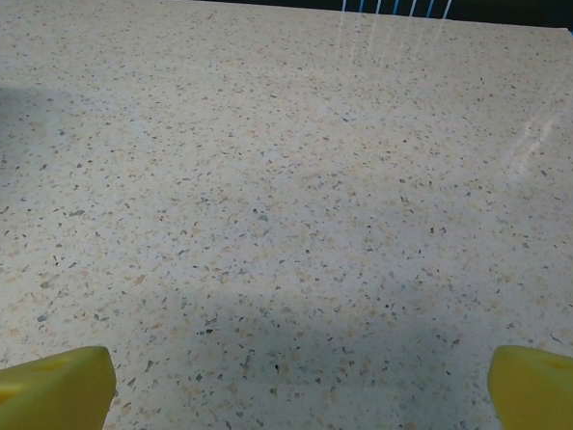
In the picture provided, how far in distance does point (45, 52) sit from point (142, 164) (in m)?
0.166

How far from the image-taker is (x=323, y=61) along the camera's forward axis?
1.060ft

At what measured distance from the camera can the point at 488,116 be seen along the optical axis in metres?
0.283

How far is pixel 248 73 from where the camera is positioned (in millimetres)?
305

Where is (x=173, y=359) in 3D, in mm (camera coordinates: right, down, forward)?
(-48, 61, 159)

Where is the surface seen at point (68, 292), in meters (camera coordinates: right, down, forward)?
(-0.102, 0.036, 0.177)

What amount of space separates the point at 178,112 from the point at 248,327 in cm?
16.8

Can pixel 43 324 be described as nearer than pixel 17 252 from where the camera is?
Yes

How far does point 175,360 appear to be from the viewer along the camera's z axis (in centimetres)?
15.9

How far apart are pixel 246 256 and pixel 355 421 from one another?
91 millimetres

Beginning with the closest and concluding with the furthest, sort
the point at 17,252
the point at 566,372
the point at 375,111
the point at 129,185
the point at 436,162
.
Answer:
1. the point at 566,372
2. the point at 17,252
3. the point at 129,185
4. the point at 436,162
5. the point at 375,111

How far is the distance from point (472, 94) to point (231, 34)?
0.215m

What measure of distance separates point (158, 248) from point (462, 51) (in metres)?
0.323

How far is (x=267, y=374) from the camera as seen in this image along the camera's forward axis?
0.156 m

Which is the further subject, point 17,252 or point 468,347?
point 17,252

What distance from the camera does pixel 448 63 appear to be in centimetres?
33.2

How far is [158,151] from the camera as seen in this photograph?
0.792ft

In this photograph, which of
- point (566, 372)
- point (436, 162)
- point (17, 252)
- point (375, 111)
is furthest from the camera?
point (375, 111)

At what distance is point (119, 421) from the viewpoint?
14.3 centimetres

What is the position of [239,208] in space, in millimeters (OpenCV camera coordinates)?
(-26, -3, 214)

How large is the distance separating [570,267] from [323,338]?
0.143 metres

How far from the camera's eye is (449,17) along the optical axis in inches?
16.14
